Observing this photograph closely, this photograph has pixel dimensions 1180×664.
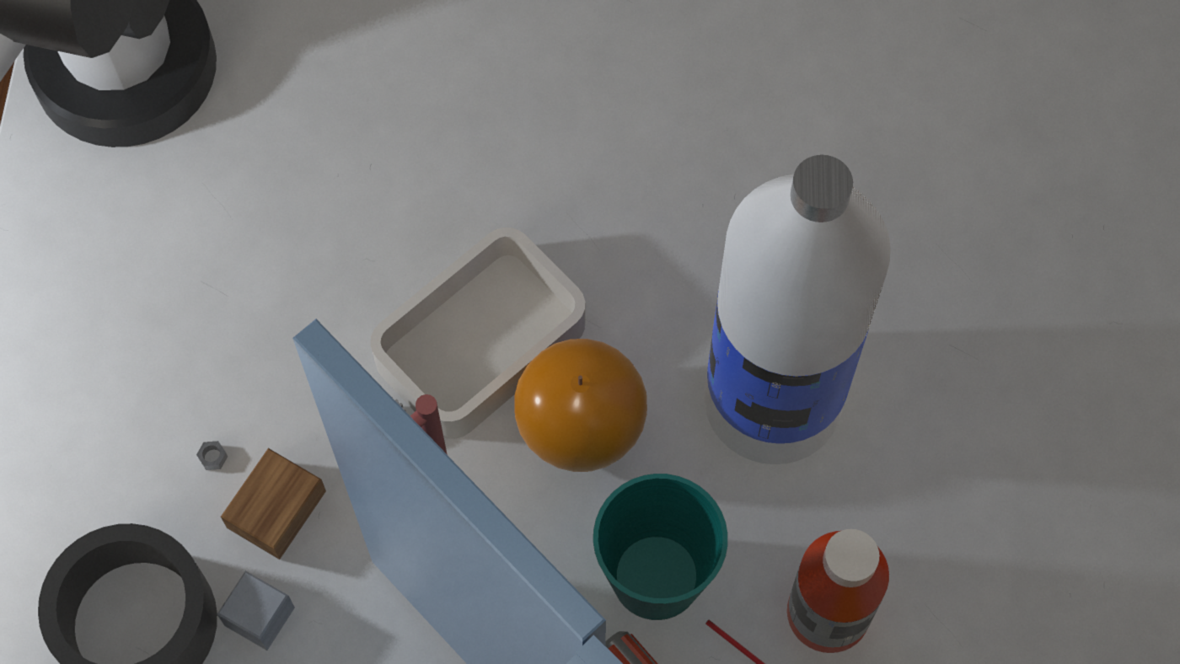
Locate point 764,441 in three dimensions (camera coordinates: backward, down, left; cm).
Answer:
(-127.0, 6.7, -10.7)

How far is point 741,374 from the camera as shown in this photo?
1.19 meters

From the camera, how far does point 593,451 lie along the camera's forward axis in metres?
1.25

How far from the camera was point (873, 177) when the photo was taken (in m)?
1.38

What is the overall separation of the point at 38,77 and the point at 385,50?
9.09 inches

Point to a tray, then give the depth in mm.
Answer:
(478, 329), 1340 mm

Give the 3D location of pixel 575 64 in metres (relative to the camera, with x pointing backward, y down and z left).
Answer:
(-1.417, -0.182, 0.010)

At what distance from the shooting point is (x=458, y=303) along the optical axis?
1347 millimetres

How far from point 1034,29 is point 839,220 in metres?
0.44

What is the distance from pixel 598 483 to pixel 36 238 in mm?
406

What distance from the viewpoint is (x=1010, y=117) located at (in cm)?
140.1

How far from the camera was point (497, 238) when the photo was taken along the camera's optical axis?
133.2 cm

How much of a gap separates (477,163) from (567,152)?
61 mm

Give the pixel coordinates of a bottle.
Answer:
[793,311]

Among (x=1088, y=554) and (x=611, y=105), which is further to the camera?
(x=611, y=105)

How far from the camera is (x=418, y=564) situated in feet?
3.69

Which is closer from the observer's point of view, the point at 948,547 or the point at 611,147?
the point at 948,547

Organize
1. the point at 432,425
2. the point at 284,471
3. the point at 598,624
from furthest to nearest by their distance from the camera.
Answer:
the point at 284,471 > the point at 432,425 > the point at 598,624

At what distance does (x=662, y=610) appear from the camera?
1221 mm
